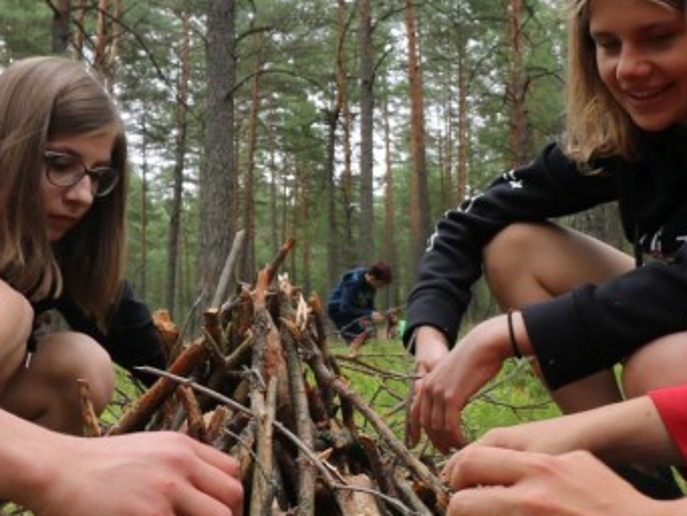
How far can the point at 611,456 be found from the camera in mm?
1784

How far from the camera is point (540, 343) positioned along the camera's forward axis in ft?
8.49

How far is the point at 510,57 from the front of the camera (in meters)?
14.0

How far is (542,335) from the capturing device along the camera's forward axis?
102 inches

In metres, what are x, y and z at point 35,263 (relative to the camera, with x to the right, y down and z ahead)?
(-0.88, 0.01, 3.10)

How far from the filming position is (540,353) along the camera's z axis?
8.51 feet

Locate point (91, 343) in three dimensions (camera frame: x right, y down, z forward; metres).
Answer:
(-0.73, 0.25, 3.16)

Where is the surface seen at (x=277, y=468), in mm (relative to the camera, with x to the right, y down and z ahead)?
(-129, 430, 2159)

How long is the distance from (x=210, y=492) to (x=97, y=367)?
1722 millimetres

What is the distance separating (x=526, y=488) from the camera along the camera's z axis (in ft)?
4.06

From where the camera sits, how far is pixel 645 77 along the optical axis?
2667mm

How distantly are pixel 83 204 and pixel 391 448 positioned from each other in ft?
4.71

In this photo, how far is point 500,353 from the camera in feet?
8.41

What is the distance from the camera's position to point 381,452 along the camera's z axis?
7.37 ft

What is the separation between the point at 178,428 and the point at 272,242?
34709 mm
